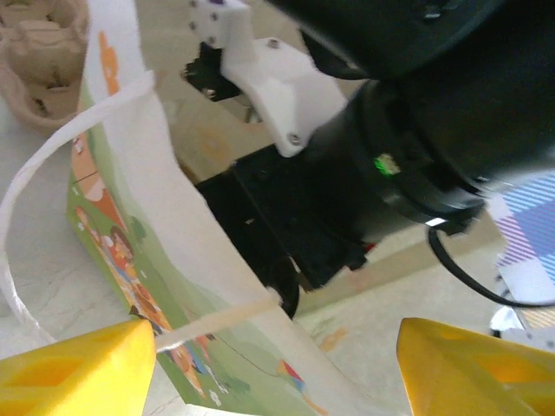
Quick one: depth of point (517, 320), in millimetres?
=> 636 millimetres
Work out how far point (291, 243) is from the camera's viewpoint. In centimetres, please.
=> 13.0 centimetres
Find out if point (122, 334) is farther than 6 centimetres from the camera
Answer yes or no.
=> Yes
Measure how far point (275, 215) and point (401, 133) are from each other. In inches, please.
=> 2.1 inches
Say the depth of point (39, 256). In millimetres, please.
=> 305 millimetres
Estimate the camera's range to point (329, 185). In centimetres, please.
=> 13.1 centimetres
